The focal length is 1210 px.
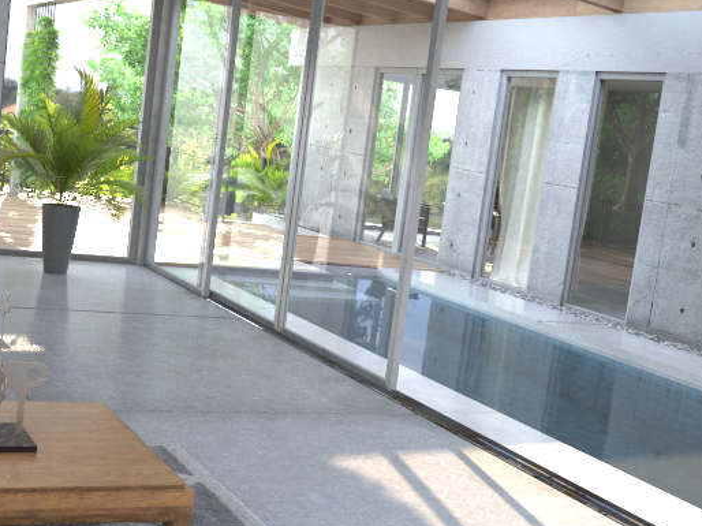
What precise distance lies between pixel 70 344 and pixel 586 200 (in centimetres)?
667

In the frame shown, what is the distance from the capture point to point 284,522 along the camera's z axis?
4.72m

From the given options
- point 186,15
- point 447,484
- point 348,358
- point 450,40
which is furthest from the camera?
point 450,40

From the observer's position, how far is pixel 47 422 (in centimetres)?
443

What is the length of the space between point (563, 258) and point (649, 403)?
4512 millimetres

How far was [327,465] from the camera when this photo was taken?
5.62m

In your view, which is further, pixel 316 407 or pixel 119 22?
pixel 119 22

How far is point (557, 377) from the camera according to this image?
9007mm

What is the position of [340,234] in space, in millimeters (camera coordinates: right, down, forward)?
(-68, -193, 8231)

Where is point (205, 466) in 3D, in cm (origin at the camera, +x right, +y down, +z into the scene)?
(-64, 90, 536)

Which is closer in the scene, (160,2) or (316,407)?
(316,407)

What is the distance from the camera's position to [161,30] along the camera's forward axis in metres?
11.7

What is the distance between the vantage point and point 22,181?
37.4 feet

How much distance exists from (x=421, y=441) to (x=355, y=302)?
6.02 feet

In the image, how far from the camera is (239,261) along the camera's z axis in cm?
989

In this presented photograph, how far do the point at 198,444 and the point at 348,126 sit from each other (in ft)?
10.4

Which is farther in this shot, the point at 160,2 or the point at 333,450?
the point at 160,2

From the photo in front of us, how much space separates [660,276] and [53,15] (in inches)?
242

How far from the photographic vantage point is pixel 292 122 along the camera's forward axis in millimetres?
9094

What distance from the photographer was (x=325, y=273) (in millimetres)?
8404

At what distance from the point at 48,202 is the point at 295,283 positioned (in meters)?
3.01

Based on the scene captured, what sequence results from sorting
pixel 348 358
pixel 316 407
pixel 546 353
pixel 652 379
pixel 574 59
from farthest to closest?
pixel 574 59, pixel 546 353, pixel 652 379, pixel 348 358, pixel 316 407

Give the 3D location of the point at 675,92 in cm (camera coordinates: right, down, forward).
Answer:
(307, -161, 1144)
